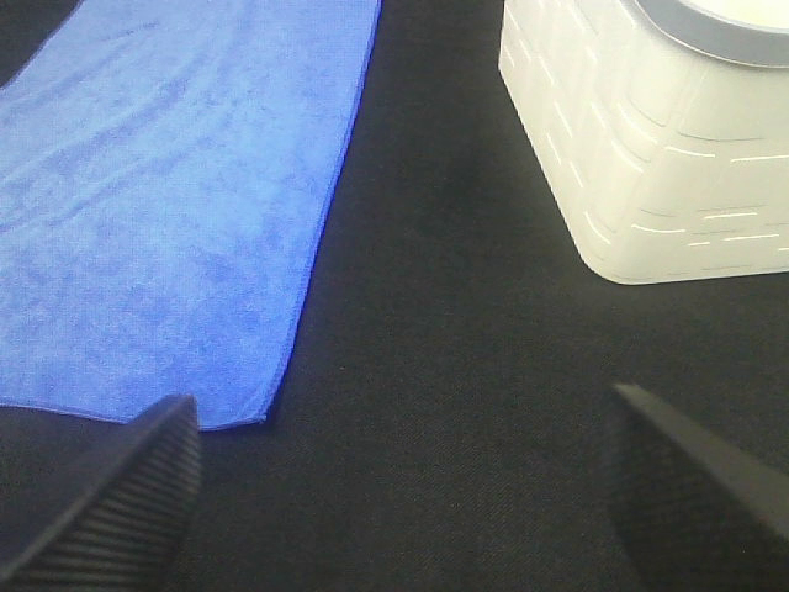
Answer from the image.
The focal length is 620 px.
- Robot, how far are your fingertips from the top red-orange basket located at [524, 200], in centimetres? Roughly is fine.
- not in frame
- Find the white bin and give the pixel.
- [654, 148]
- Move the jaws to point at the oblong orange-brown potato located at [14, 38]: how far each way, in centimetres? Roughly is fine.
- no oblong orange-brown potato in this image
